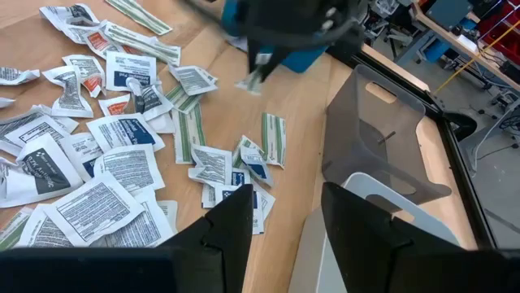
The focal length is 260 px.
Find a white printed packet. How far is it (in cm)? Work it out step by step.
Position in the image: (42, 178)
Endpoints: (22, 151), (44, 200)
Apparent span = √((44 - 22)² + (200 - 151)²) = 54 px
True span ≈ 4.1 cm
Depth = focal length · true span / apparent span = 260 · 4.1 / 54 = 19.7 cm
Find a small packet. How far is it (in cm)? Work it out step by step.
Position in the image: (249, 155)
Endpoints: (243, 145), (271, 187)
Apparent span = √((271 - 243)² + (187 - 145)²) = 50 px
True span ≈ 5.6 cm
Depth = focal length · true span / apparent span = 260 · 5.6 / 50 = 29.1 cm
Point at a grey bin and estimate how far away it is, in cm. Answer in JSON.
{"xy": [378, 146], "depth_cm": 44.9}
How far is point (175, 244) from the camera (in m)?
0.059
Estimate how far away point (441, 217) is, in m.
0.414
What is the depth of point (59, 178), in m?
0.204
